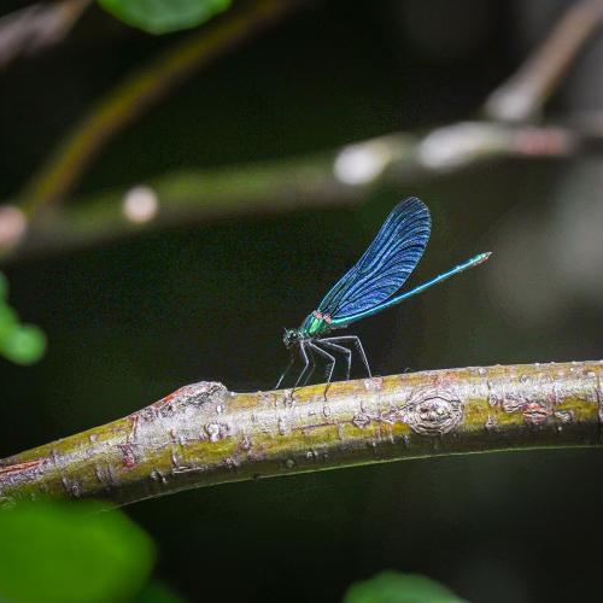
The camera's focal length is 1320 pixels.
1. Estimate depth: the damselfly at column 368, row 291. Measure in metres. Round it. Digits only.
0.26
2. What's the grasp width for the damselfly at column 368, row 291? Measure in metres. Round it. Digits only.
0.01
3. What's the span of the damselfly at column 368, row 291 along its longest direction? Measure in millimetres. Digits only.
45
